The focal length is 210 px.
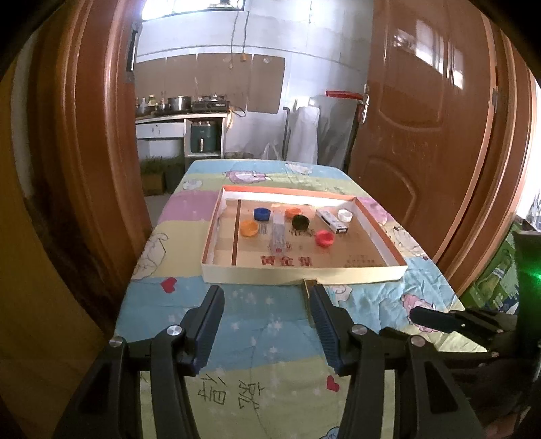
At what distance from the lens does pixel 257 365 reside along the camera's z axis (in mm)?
174

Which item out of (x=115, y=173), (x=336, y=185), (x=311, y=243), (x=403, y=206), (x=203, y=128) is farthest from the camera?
(x=203, y=128)

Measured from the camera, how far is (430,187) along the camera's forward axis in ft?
1.85

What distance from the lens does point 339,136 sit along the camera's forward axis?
1447 mm

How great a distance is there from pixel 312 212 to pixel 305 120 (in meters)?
1.24

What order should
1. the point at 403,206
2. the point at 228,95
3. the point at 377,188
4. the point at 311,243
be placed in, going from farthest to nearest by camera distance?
the point at 228,95
the point at 377,188
the point at 403,206
the point at 311,243

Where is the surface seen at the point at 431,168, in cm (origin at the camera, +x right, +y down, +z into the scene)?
(58.6, -24.3, 54.5)

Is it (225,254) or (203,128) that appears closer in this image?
(225,254)

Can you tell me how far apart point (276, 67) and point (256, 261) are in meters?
2.19

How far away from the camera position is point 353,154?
45.45 inches

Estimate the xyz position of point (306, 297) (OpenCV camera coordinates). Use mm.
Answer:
(48, 75, 247)

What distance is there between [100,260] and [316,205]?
0.41m

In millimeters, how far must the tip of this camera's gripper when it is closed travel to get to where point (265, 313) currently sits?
110

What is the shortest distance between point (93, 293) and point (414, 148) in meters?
0.99

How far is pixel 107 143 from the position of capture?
167 millimetres

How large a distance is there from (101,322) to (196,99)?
6.292 feet

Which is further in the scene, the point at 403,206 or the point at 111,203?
the point at 403,206

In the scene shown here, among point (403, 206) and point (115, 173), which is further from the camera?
point (403, 206)

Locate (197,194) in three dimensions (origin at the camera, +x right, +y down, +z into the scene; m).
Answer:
(-0.157, -0.094, 0.438)

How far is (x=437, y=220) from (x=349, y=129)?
95.8cm

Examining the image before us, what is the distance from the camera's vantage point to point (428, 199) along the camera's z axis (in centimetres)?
57.7

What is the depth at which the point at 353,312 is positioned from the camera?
234mm

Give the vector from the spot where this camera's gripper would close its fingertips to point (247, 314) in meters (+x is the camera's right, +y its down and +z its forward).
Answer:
(-0.024, 0.053, 0.091)

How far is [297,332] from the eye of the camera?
21.0 centimetres

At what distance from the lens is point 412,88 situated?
0.54 metres

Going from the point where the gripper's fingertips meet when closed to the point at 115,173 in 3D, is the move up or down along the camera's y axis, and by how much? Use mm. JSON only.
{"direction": "up", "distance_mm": 113}

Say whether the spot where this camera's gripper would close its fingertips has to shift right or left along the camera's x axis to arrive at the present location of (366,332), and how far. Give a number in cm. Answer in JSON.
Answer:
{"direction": "right", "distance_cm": 4.1}
